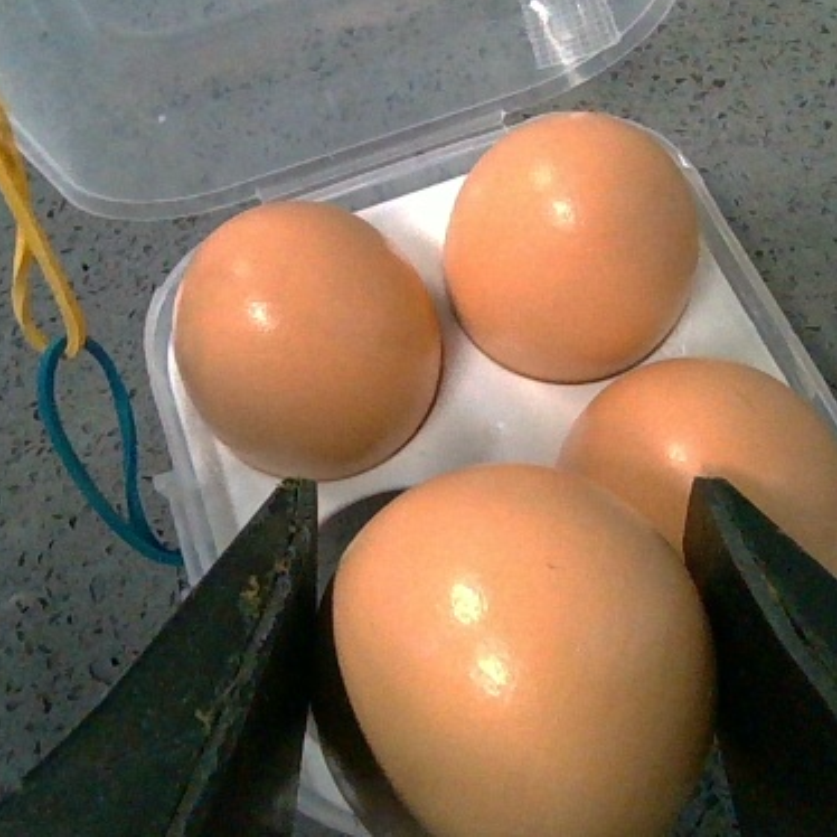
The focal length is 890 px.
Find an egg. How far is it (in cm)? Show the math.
Pixel: (303, 323)
Edges: (205, 242), (404, 441)
Apparent span = √((404 - 205)² + (441 - 242)²) = 281 px
Real span ≈ 4.4 cm
Distance = focal length × real span / apparent span = 890 × 4.4 / 281 = 13.9 cm
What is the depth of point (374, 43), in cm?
23.2
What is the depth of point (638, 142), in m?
0.140
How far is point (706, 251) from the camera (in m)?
0.156
